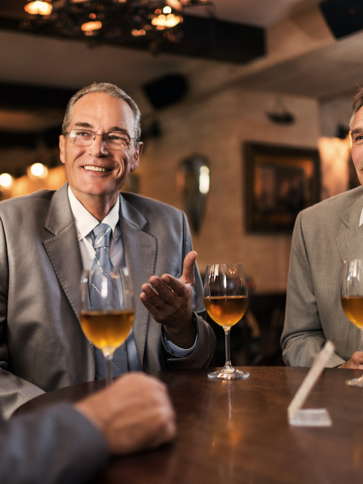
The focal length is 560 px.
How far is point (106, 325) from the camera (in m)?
1.06
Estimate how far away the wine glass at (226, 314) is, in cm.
137.4
